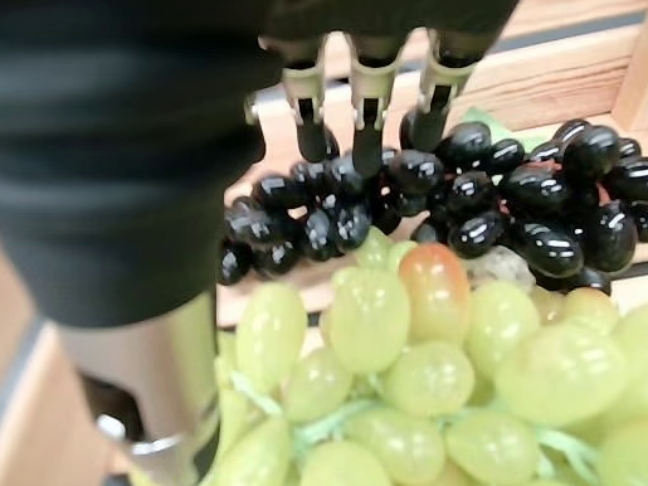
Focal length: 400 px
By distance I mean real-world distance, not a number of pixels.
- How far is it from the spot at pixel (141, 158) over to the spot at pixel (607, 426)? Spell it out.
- Twelve centimetres
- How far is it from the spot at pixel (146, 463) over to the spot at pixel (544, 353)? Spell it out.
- Ten centimetres
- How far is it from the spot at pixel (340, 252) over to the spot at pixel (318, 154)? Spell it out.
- Five centimetres
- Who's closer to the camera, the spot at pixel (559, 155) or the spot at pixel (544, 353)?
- The spot at pixel (544, 353)
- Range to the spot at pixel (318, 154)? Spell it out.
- Eighteen centimetres
